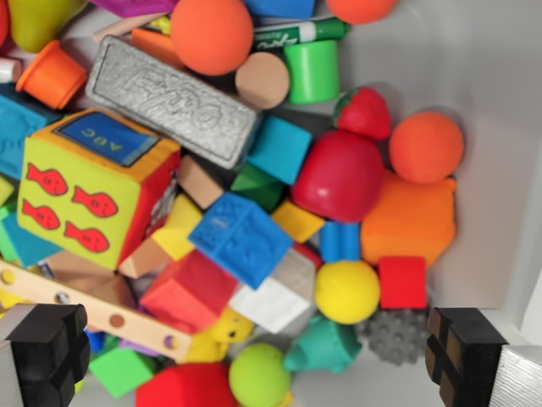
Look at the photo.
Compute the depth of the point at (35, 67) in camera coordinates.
about 32.4 centimeters

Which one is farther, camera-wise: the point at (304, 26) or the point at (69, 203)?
the point at (304, 26)

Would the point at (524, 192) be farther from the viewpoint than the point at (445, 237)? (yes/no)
no

